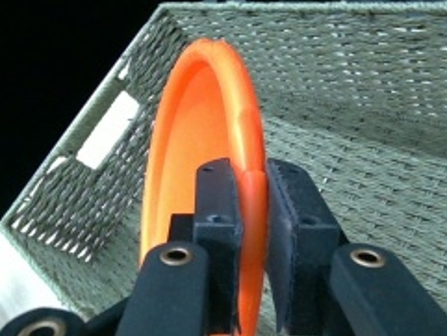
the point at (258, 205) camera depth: 9.0 centimetres
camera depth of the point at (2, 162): 116.1 centimetres
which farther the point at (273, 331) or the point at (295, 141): The point at (295, 141)
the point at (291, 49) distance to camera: 33.3 centimetres
